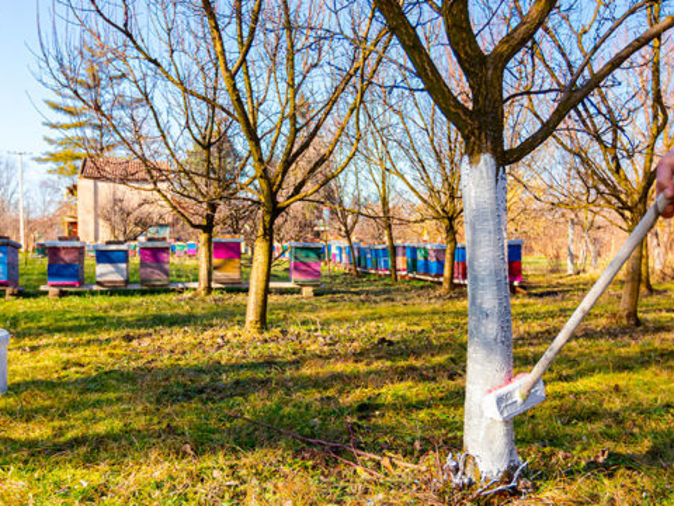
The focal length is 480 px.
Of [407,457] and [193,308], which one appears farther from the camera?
[193,308]

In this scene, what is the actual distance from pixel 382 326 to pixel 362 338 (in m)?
0.84

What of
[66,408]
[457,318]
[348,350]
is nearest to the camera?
[66,408]

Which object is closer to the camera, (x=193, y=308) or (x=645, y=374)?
(x=645, y=374)

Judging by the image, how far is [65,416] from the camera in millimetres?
3613

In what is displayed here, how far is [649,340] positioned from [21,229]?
1531 inches

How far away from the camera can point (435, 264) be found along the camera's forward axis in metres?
13.9

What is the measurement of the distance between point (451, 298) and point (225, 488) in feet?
29.0

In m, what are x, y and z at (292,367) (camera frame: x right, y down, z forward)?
(-0.45, 1.18, 4.93)

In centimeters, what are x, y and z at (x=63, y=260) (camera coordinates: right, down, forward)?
(-607, 17, 1075)

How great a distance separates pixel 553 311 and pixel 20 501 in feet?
27.2

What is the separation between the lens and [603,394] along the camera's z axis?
398 centimetres

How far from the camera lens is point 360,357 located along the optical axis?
533cm

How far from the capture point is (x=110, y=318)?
799 cm

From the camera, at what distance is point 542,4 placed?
2504 mm

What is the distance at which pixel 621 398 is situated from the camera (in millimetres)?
3868

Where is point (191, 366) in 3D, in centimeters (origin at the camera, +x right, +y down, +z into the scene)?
(-152, 119, 505)

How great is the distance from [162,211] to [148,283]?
14509 millimetres

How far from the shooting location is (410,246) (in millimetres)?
15201

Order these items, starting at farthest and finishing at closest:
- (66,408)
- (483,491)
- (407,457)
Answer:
1. (66,408)
2. (407,457)
3. (483,491)

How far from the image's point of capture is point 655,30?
2.82m

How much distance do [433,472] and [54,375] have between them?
3979mm

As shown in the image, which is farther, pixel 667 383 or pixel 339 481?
pixel 667 383
